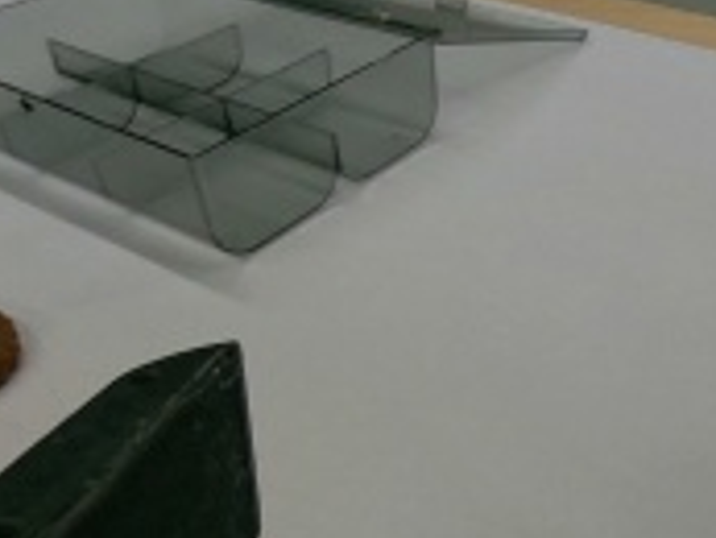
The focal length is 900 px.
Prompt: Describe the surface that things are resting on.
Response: Things are resting on a plain, pale grey-white surface.

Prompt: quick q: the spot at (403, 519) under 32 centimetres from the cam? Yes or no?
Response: Yes.

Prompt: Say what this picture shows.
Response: A clear, smoky-grey container with dividers sits on a pale surface, with a dark gripper finger at the lower left and part of a round brown object at the left edge.

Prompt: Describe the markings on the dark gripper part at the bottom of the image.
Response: It has light scuffs and a pale, worn line running along its ridge.

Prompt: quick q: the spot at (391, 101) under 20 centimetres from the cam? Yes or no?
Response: No.

